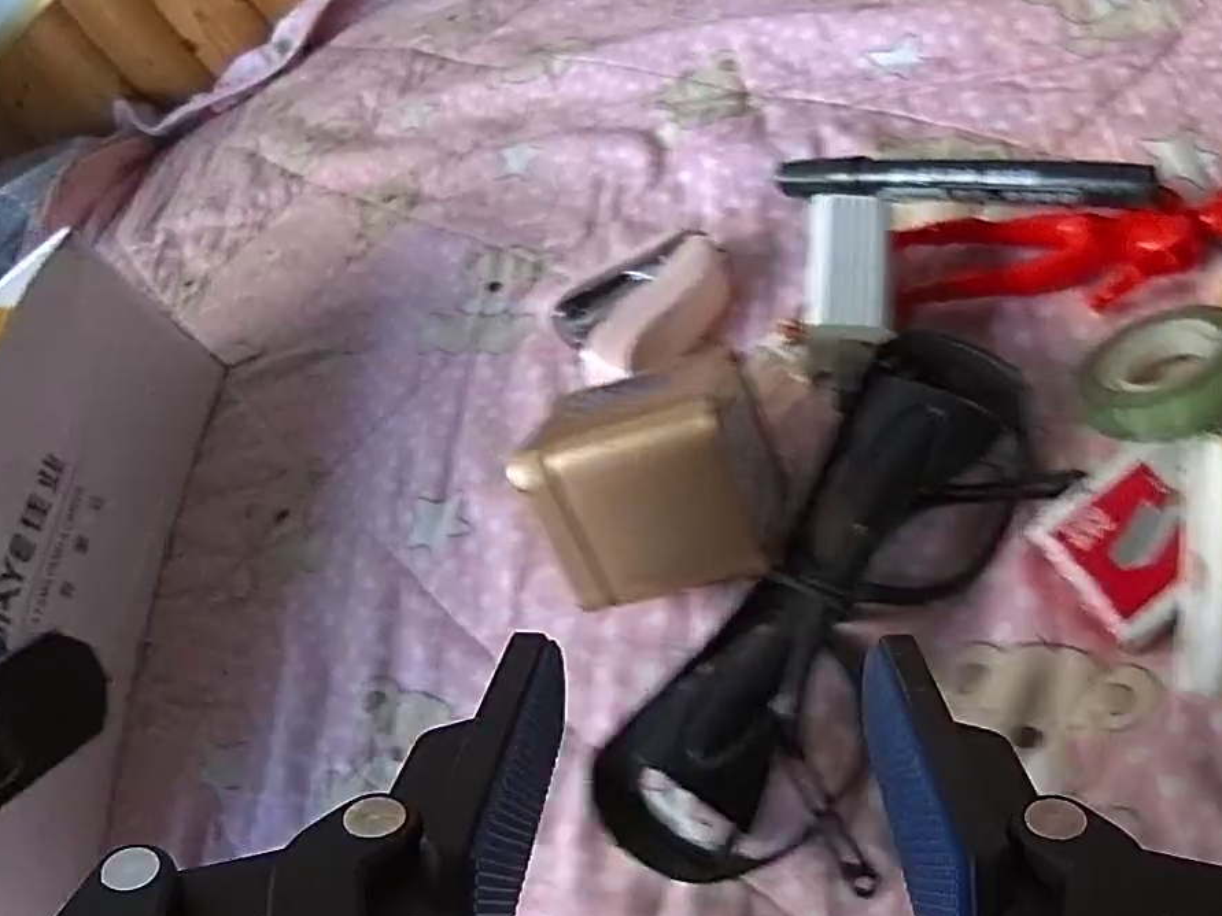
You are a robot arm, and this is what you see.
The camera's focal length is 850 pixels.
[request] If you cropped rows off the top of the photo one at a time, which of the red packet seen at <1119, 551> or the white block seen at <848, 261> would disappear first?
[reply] the white block
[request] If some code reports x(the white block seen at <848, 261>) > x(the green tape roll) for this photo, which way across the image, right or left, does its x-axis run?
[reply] left
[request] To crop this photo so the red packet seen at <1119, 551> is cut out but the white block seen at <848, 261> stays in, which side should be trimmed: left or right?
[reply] right
